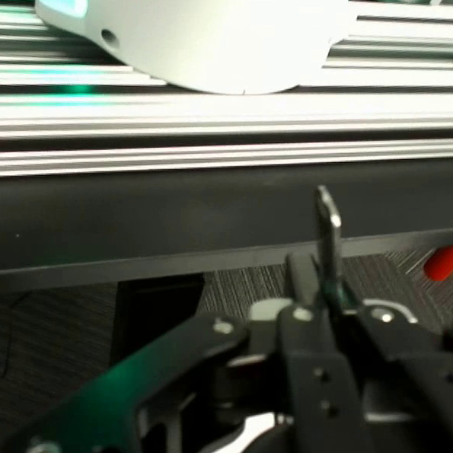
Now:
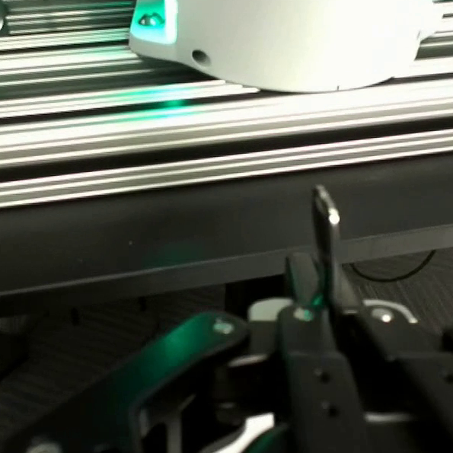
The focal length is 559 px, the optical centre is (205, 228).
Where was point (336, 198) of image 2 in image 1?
[232, 200]
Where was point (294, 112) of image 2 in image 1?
[201, 112]
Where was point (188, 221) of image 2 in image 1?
[83, 214]
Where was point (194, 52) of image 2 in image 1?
[103, 31]
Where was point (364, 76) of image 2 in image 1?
[271, 83]
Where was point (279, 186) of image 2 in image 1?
[179, 181]
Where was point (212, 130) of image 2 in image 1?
[115, 124]
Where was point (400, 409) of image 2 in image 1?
on the gripper
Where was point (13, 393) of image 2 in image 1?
out of view
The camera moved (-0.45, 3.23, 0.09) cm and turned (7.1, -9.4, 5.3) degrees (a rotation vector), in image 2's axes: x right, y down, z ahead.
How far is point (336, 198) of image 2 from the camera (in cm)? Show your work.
In image 1: (232, 200)
Lens distortion: small
With the camera's turn undone = (232, 200) rotated by (-7.1, 9.4, -5.3) degrees = (326, 263)
Shift in y = 263 - 198 = 65 px
Pixels from centre = 263 - 228 = 35 px
Depth = (focal length · move down - pixels from centre · move ahead) / shift = (559 · 3.23 - 35 · 0.09) / 65 = (1805.57 - 3.15) / 65 = 1802.42 / 65 = 27.7 cm
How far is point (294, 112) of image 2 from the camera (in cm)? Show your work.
In image 1: (201, 112)
Lens distortion: small
With the camera's turn undone = (201, 112) rotated by (-7.1, 9.4, -5.3) degrees = (285, 179)
Shift in y = 179 - 112 = 67 px
Pixels from centre = 179 - 228 = -49 px
Depth = (focal length · move down - pixels from centre · move ahead) / shift = (559 · 3.23 - (-49) · 0.09) / 67 = (1805.57 - (-4.41)) / 67 = 1809.98 / 67 = 27.0 cm
